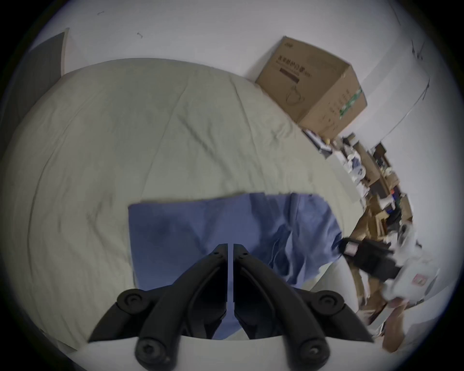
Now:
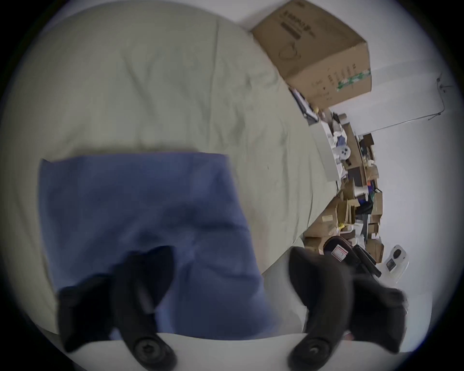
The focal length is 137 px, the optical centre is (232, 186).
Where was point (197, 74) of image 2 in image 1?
[243, 140]
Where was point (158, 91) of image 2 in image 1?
[225, 157]
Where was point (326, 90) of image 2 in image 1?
[331, 121]
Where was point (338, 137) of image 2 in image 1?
[352, 159]
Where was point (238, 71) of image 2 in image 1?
[266, 129]
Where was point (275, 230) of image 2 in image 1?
hidden
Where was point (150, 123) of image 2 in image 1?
[228, 181]
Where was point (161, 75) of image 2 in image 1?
[221, 143]
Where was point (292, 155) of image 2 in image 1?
[319, 189]
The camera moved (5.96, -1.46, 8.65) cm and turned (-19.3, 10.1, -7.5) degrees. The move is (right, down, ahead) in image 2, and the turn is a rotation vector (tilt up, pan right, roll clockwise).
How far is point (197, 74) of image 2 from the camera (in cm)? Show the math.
In image 1: (243, 140)
Lens distortion: too large to triangulate
Estimated depth ≈ 19.5 cm
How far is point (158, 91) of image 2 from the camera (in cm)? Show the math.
In image 1: (225, 157)
Lens distortion: too large to triangulate
Estimated depth ≈ 14.8 cm
